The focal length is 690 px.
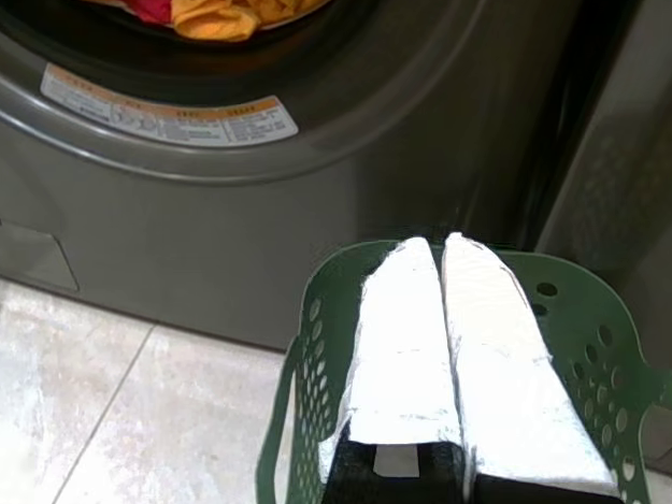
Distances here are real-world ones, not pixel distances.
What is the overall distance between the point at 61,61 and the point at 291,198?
0.24m

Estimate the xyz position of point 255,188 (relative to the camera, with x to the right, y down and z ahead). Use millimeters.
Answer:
(-76, -59, 655)

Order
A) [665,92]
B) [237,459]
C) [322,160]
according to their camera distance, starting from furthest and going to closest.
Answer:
[237,459] > [322,160] > [665,92]

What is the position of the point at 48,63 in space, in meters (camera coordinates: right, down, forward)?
(-0.261, -0.171, 0.655)

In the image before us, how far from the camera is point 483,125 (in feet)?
1.79

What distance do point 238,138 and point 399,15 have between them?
0.634 ft

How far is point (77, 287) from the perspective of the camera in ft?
2.85

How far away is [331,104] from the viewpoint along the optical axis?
593 mm

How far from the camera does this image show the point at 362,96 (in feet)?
1.89

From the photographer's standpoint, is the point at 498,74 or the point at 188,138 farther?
the point at 188,138

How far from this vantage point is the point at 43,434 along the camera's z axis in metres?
0.80

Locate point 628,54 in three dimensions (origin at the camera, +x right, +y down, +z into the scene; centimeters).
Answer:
(19.3, -13.1, 45.5)

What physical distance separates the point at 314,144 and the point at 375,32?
0.12m

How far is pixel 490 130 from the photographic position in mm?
549

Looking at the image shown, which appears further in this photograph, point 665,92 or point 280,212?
point 280,212

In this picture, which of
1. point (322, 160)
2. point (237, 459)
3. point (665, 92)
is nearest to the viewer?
point (665, 92)

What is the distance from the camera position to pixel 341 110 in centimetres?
59.1

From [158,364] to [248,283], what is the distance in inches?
7.33

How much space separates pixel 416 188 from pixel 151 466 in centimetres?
44.2

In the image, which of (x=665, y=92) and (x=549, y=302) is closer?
(x=665, y=92)

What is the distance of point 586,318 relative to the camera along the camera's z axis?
60.7 centimetres

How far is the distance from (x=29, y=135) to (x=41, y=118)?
0.02 meters

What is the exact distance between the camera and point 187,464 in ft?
2.58
